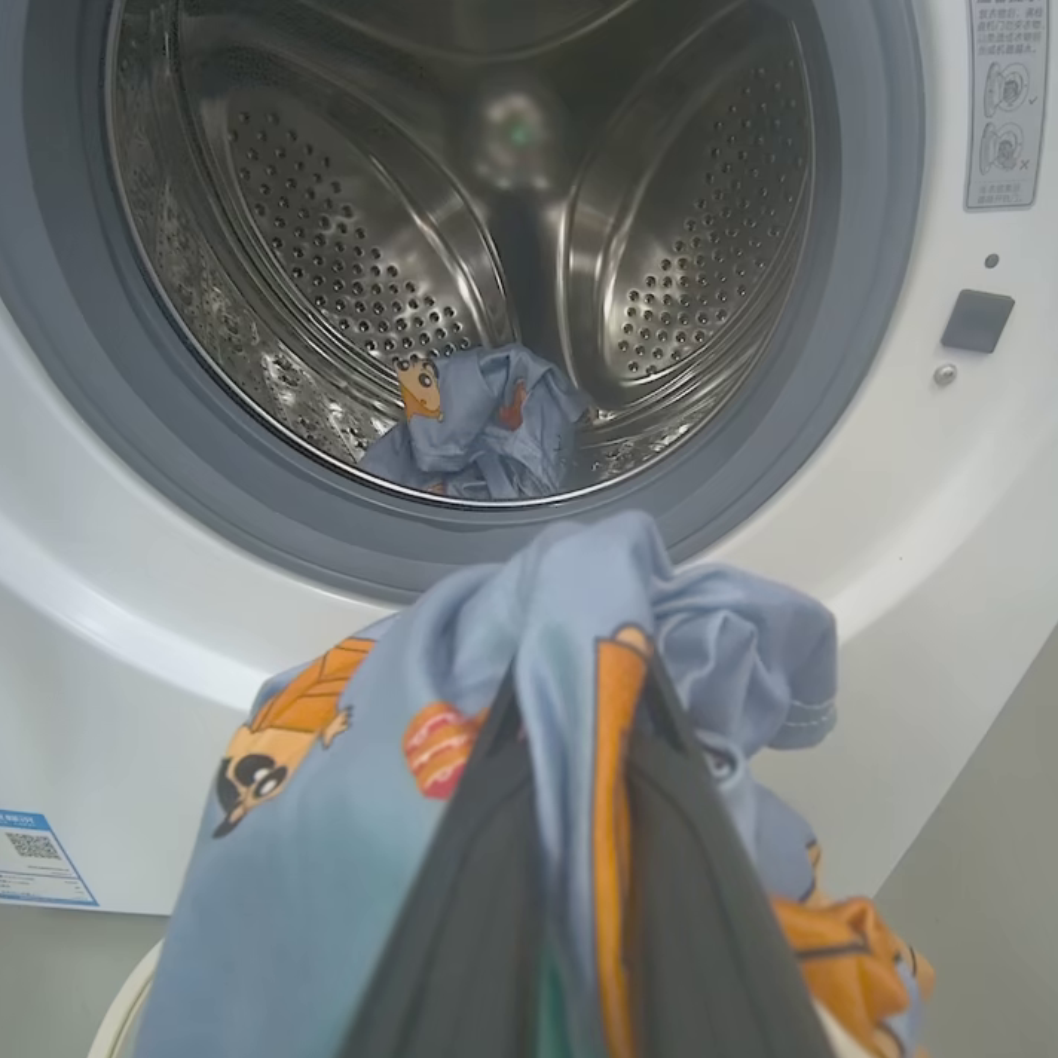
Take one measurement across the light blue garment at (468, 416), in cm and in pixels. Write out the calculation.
Real size: about 10.9 cm
Endpoints: (405, 399), (571, 445)
Apparent size = sqrt((571 - 405)^2 + (445 - 399)^2) = 172 px
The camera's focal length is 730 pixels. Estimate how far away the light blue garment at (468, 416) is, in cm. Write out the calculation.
Depth = focal length * real size / apparent size = 730 * 10.9 / 172 = 46.3 cm
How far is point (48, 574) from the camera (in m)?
0.308
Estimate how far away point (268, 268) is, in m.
0.563
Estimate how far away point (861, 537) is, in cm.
32.6
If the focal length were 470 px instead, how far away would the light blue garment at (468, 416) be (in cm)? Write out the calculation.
Depth = focal length * real size / apparent size = 470 * 10.9 / 172 = 29.8 cm
